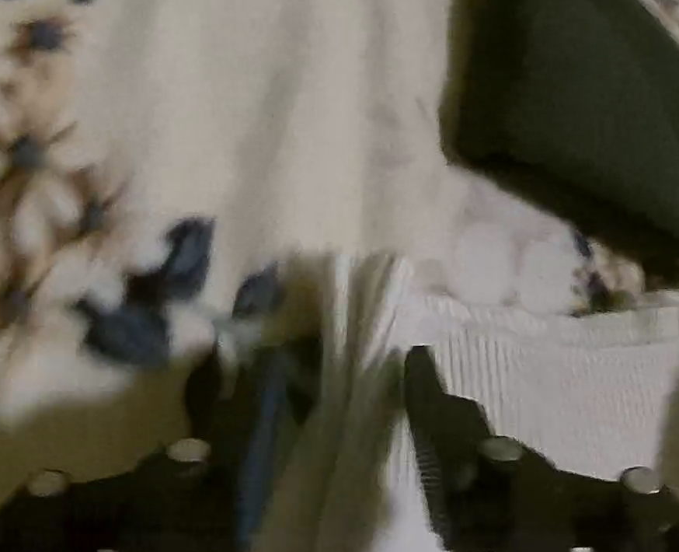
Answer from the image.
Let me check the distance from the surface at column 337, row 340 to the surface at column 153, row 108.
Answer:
4 in
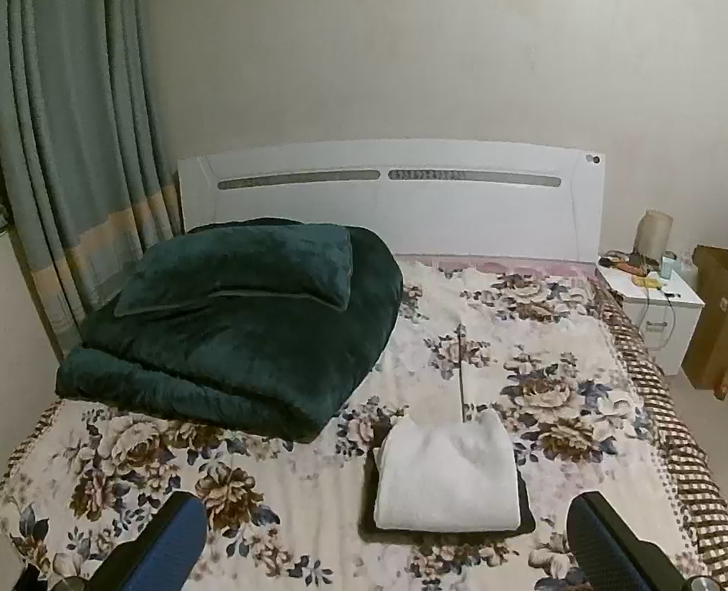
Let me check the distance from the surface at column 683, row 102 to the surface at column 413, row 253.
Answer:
54 in
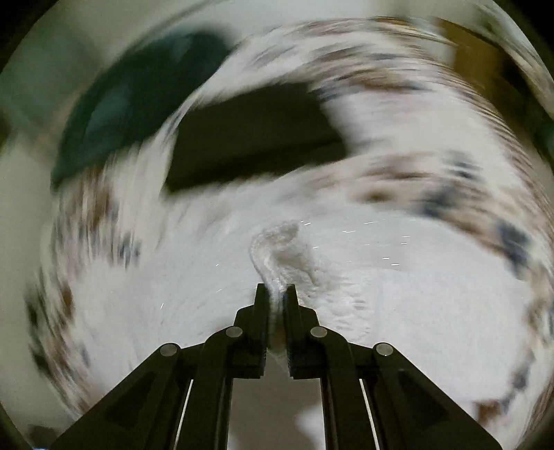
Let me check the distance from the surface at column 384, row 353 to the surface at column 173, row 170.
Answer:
13 in
